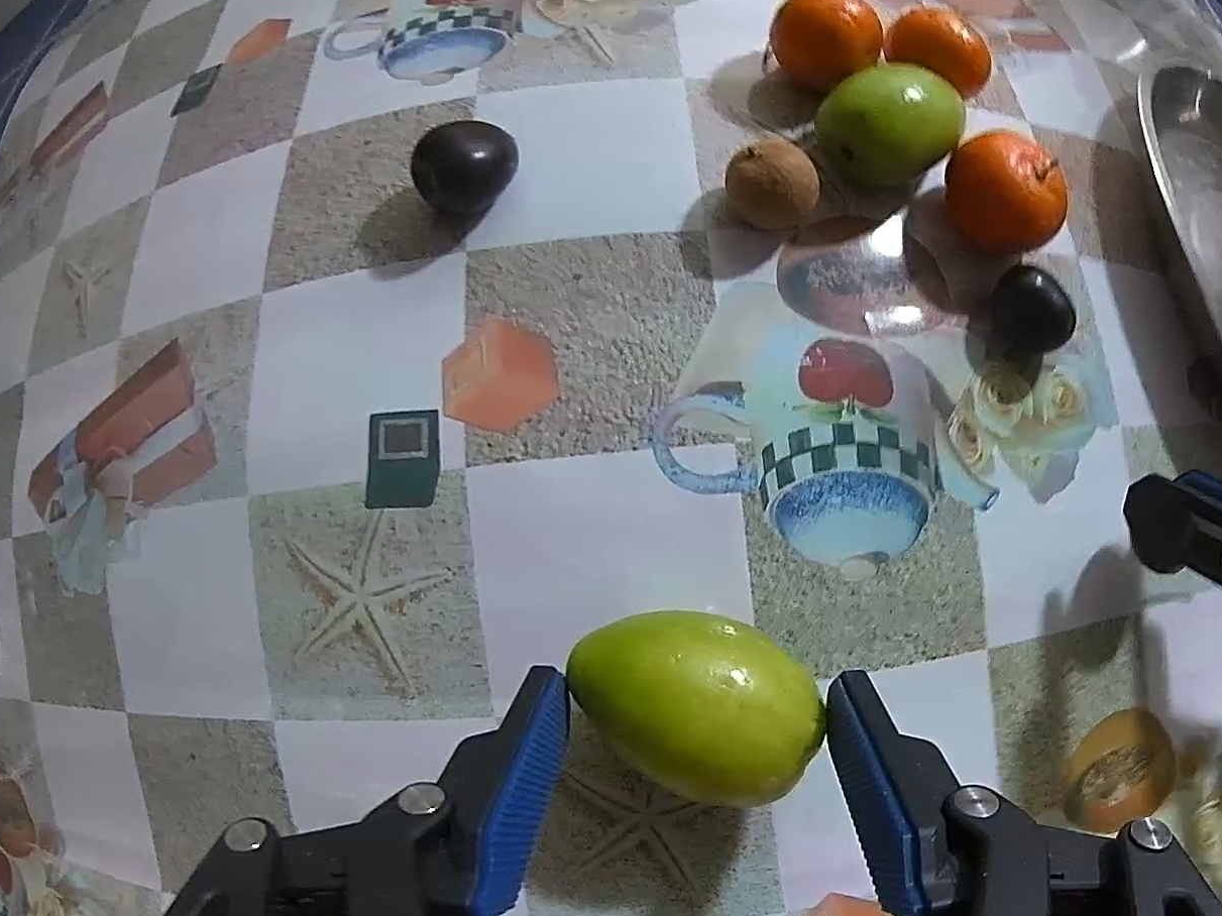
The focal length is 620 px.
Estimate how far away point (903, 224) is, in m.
0.17
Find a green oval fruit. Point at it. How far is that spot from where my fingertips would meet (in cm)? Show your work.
Where the fingertips would meet: pixel (689, 679), depth ≈ 13.1 cm
Green oval fruit: pixel (696, 704), depth ≈ 10.7 cm
Ahead = object depth - fingertip depth = 10.7 - 13.1 = -2.4 cm
Right of the fingertips ≈ 0.1 cm
Down from the fingertips ≈ -0.2 cm
Distance = √(ahead² + right² + down²) = √((-2.4)² + 0.1² + (-0.2)²) = 2.4 cm
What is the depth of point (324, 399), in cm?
14.4
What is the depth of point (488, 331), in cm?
15.0
